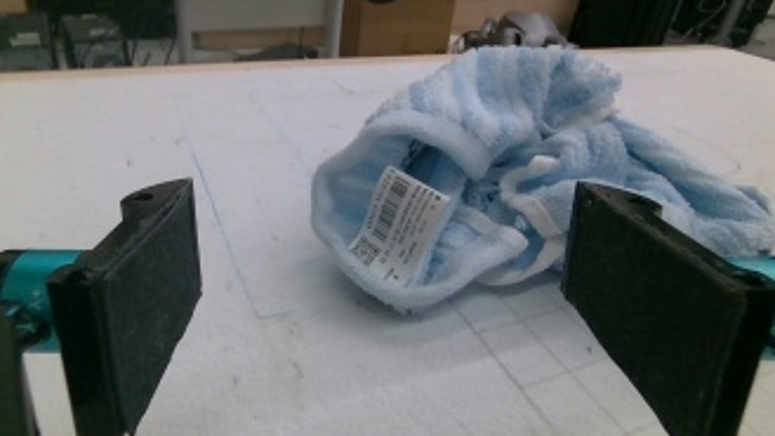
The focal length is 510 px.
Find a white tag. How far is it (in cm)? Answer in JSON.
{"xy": [392, 243], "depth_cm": 18.1}
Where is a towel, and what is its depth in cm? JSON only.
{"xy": [441, 194], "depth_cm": 17.2}
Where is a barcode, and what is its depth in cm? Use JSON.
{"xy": [399, 185], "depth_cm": 17.8}
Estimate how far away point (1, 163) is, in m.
0.252
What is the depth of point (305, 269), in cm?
20.1
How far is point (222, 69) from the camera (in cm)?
39.9
